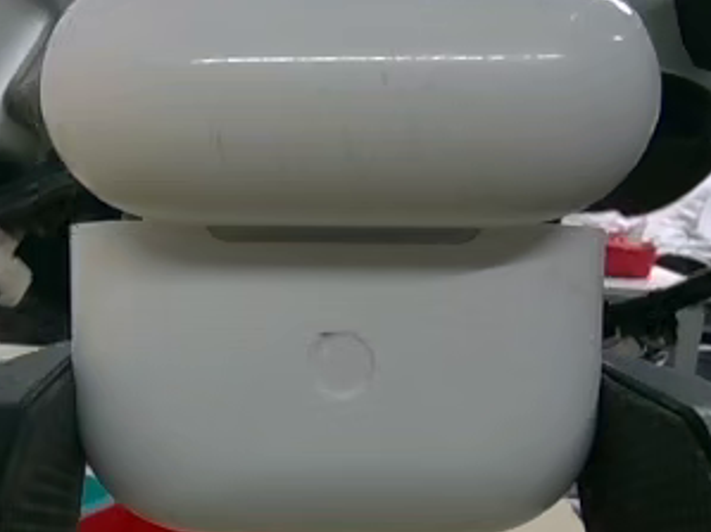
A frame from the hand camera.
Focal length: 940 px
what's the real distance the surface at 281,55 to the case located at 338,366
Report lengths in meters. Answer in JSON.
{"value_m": 0.029}

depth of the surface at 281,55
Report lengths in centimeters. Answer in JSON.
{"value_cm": 7.6}

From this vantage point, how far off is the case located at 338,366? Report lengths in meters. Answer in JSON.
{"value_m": 0.087}

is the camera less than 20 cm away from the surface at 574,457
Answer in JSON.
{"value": true}

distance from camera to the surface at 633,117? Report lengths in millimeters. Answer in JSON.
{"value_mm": 80}

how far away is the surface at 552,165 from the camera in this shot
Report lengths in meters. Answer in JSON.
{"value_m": 0.079}

